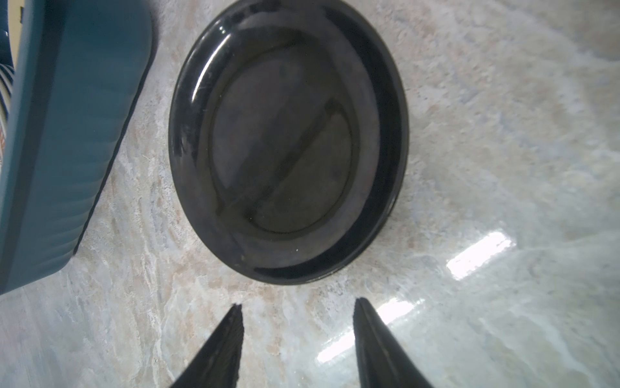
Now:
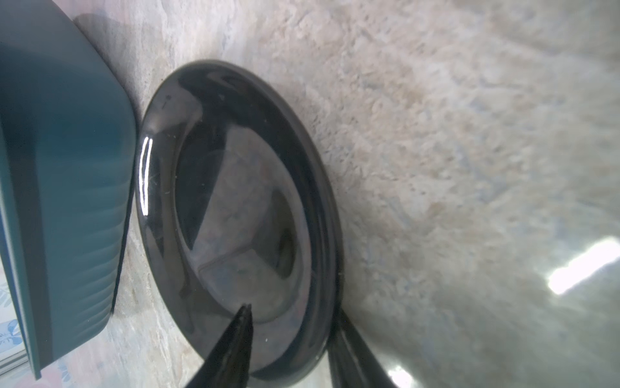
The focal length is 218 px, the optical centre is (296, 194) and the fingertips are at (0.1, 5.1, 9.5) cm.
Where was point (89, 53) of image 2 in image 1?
out of view
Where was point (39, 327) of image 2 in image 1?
[11, 228]
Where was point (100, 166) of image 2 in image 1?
[117, 67]
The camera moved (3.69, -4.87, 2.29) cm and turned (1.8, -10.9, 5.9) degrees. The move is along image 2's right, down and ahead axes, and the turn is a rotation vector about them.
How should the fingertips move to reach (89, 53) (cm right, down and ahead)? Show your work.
Same point in image 1: out of view, so can't triangulate
Depth ≈ 16.6 cm
Right of the camera ≈ -15.8 cm
Down from the camera ≈ -10.1 cm
From the fingertips = (right, down, depth) − fingertips = (-15.8, -10.1, 16.6) − (0.1, 5.1, 9.5) = (-15.9, -15.2, 7.1) cm
Between the fingers? no
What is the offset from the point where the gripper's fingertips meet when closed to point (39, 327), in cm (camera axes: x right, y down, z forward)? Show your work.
Same point in image 1: (11, 228)
Lens distortion: small, but non-square pixels can throw off triangulation
Depth ≈ 18.9 cm
Right of the camera ≈ -22.4 cm
Down from the camera ≈ 10.9 cm
From the fingertips = (right, down, depth) − fingertips = (-22.4, 10.9, 18.9) − (0.1, 5.1, 9.5) = (-22.5, 5.8, 9.4) cm
Between the fingers? no
